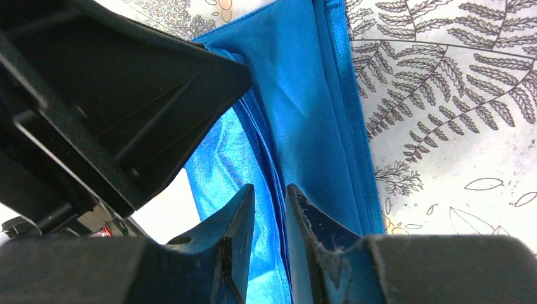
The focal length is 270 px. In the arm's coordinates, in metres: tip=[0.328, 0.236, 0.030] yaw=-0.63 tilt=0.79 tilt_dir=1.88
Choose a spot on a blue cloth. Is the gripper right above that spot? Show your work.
Blue cloth: at (287, 139)
Spot straight below the gripper: (288, 176)
Error right in the image ≈ -0.001 m
Error up in the image ≈ 0.024 m
Image right, in the arm's axes = (cos(yaw), sin(yaw)) = (cos(-0.63), sin(-0.63)) = (0.808, -0.589)
Image up, in the arm's axes = (-sin(yaw), cos(yaw)) = (0.589, 0.808)
Move = error right × image right + error up × image up = -0.001 × (0.808, -0.589) + 0.024 × (0.589, 0.808) = (0.013, 0.020) m
Goal = tip + move = (0.328, 0.236) + (0.013, 0.020) = (0.341, 0.256) m
Length of the move = √(0.013² + 0.020²) = 0.024 m
Lined up (within 0.02 m)? 0.024 ≥ 0.02, so no
